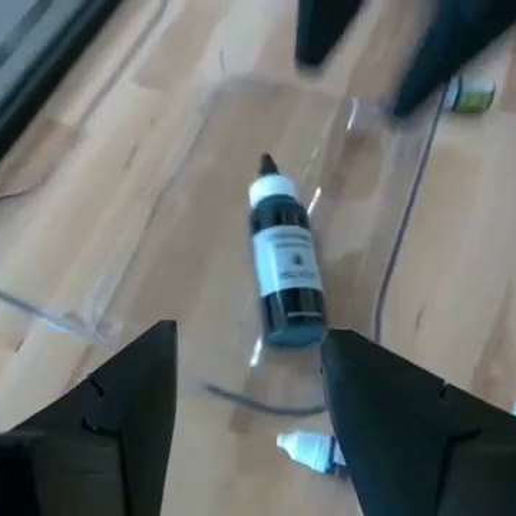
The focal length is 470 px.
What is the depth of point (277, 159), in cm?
31.8
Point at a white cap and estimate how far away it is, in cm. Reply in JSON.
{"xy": [273, 185], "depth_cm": 26.6}
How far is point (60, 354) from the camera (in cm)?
27.3
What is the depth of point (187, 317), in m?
0.275
